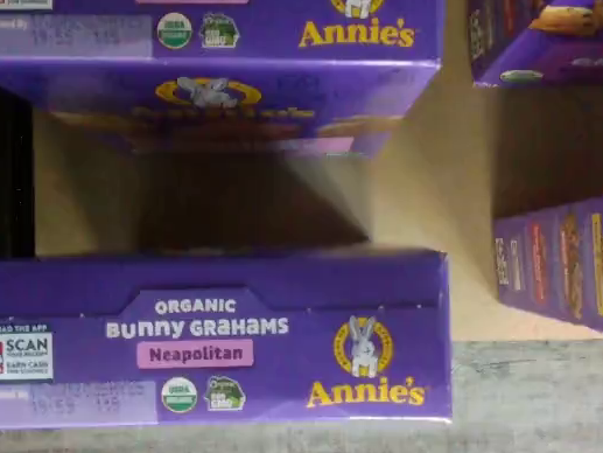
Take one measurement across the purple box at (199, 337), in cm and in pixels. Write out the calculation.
True size ≈ 4.4 cm
Edge pixels: (199, 257), (201, 422)
Size in pixels = √((201 - 199)² + (422 - 257)²) = 165 px
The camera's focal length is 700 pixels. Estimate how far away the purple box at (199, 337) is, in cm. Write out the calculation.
Depth = focal length · true size / size in pixels = 700 · 4.4 / 165 = 18.7 cm
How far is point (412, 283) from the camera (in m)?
0.19
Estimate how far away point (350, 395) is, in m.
0.19
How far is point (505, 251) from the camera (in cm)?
36.2
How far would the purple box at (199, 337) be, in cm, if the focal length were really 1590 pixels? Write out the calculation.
Depth = focal length · true size / size in pixels = 1590 · 4.4 / 165 = 42.4 cm
